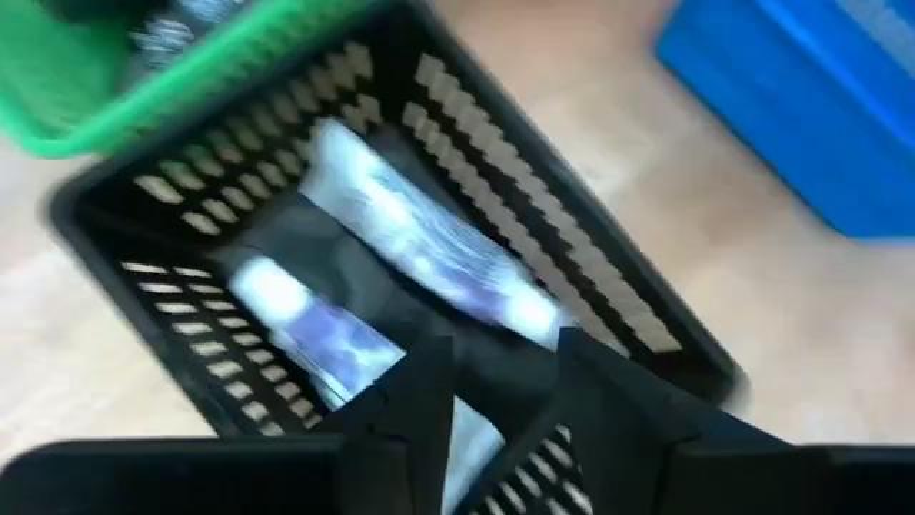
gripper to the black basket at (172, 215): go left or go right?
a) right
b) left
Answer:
b) left
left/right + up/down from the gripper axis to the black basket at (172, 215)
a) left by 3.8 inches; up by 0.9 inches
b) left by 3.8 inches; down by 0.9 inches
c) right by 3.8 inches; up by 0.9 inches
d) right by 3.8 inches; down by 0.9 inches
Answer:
a) left by 3.8 inches; up by 0.9 inches
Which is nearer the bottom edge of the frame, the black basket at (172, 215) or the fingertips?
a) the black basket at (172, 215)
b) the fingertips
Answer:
b) the fingertips
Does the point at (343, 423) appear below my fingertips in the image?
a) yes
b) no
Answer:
a) yes
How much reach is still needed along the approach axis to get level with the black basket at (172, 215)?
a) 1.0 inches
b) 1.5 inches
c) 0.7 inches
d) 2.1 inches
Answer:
b) 1.5 inches
